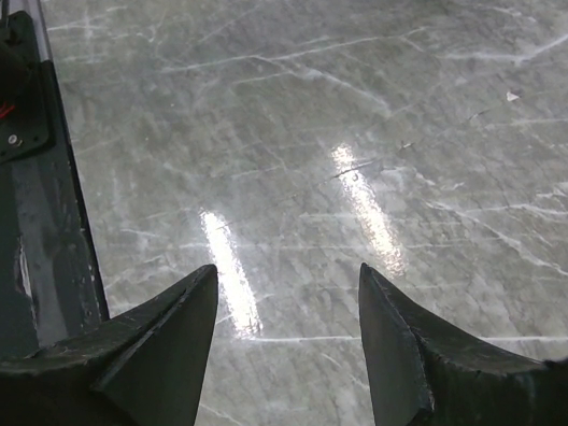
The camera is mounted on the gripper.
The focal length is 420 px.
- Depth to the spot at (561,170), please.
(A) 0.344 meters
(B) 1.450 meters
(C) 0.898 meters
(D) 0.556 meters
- A
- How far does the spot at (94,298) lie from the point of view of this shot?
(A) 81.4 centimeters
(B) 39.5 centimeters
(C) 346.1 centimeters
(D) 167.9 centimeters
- B
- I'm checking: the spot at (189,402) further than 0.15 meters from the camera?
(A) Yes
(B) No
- B
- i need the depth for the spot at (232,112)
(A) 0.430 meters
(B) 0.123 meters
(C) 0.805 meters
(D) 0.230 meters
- A
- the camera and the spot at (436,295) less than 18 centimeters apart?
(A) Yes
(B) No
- B
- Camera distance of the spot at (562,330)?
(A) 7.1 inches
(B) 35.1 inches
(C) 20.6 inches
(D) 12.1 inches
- D
